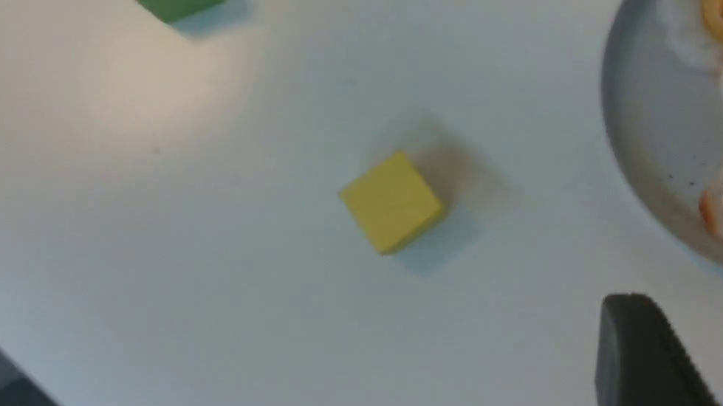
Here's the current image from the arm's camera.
What gripper opening do I need for the yellow block at (391, 201)? -> My estimate is 3.6 cm.
depth of the yellow block at (391, 201) -> Roughly 30.1 cm from the viewpoint.
